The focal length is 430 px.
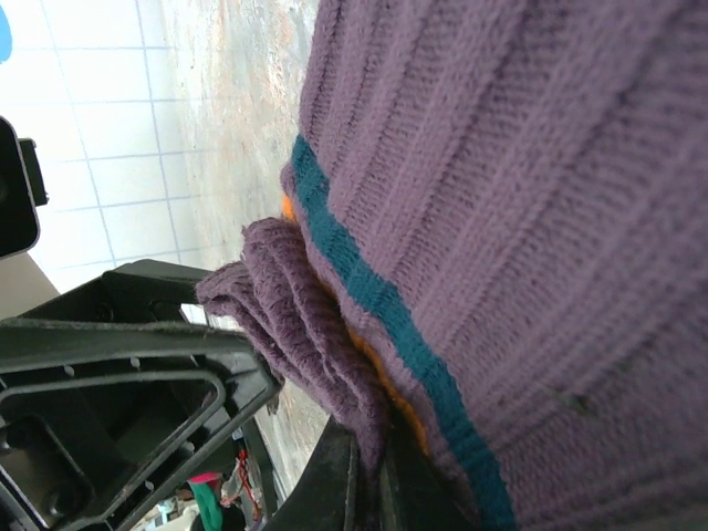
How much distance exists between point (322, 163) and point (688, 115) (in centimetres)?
6.1

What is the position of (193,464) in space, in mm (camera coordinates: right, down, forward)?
(-42, 51, 110)

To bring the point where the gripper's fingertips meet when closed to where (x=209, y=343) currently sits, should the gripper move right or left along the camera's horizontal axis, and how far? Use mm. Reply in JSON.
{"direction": "left", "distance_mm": 37}

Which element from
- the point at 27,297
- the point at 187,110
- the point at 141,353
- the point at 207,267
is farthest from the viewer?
the point at 207,267

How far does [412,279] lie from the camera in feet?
0.221

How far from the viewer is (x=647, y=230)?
39mm

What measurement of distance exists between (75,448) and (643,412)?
0.129 metres

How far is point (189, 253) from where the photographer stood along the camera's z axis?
2.108 ft

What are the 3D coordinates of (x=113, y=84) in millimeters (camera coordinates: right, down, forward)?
(-311, -231, 544)

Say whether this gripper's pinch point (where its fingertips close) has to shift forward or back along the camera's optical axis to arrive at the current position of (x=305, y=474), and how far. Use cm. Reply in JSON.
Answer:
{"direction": "back", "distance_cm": 3.2}

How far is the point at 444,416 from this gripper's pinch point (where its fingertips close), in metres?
0.033

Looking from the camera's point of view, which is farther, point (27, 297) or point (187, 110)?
point (187, 110)

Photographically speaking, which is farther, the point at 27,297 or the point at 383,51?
the point at 27,297

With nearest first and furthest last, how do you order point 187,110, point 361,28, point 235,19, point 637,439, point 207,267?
point 637,439
point 361,28
point 235,19
point 187,110
point 207,267

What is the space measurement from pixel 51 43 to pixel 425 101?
0.633 metres

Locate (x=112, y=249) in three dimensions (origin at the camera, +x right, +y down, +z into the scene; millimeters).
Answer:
(-343, -23, 599)

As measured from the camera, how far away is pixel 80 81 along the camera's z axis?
53.0 centimetres

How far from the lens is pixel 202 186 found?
412mm

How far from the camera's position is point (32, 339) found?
0.341 feet

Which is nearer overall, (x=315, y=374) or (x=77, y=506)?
(x=315, y=374)

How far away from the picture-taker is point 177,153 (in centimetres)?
59.7

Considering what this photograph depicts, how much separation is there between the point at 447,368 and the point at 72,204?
0.641 m

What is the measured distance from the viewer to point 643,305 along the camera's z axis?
4.0cm

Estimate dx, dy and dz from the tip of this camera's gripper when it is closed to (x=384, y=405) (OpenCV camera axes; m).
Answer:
(0.003, -0.010, -0.017)

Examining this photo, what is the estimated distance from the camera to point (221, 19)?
201 millimetres

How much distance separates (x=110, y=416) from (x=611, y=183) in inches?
5.54

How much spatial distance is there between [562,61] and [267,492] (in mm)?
376
